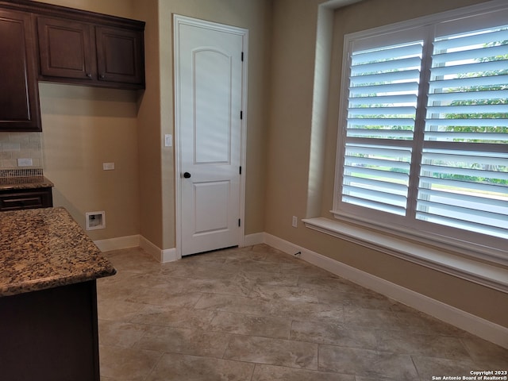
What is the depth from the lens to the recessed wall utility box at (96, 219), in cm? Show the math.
Opposite edges: (85, 220), (105, 220)
Actual span across the view ~ 22.8 cm
Span in pixels = 105 - 85 = 20 px
Focal length ~ 360 px
Distance from the camera = focal length * actual span / span in pixels = 360 * 22.8 / 20 = 410.4 cm
